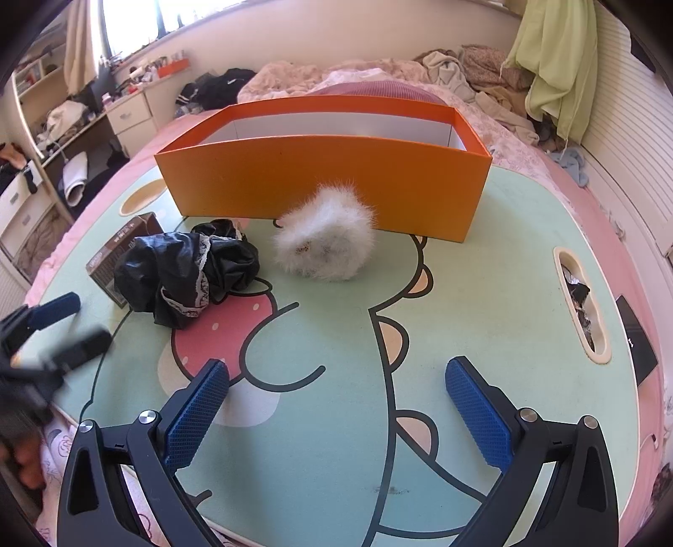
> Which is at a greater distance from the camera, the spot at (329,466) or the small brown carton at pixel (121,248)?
small brown carton at pixel (121,248)
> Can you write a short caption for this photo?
A robot gripper reaches over a cartoon-printed table set up in a cluttered bedroom.
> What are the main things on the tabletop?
An open orange box, a white fluffy ball, a shiny black bunched-up item and a small brown box.
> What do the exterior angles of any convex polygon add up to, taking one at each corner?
They always add up to 360 degrees.
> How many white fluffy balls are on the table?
There is one white fluffy ball on the table.
